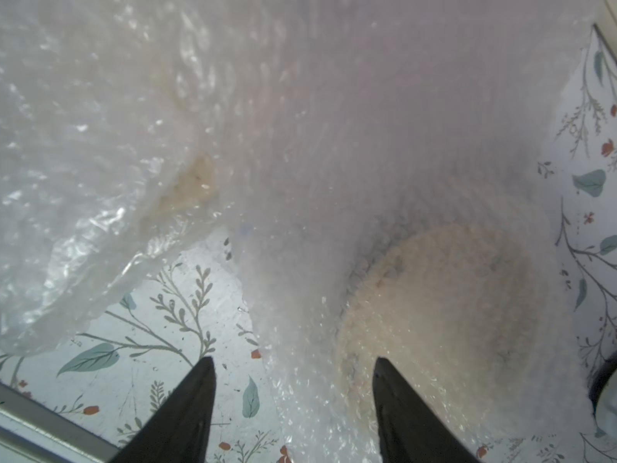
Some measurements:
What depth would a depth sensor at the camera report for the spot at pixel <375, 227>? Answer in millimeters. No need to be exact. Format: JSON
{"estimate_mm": 174}
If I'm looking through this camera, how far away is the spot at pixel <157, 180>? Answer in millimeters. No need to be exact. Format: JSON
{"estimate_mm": 92}
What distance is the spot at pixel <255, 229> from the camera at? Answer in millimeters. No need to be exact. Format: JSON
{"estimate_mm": 155}
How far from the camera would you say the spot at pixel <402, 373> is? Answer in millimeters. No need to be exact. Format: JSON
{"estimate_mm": 206}
